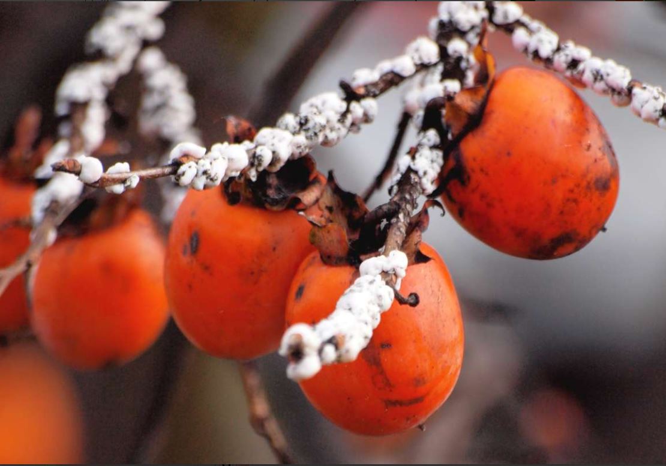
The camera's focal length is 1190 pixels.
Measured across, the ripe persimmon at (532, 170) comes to 1.7 in.
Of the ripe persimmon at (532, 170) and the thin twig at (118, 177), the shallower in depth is the thin twig.
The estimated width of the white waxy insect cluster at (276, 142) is 0.4 in.
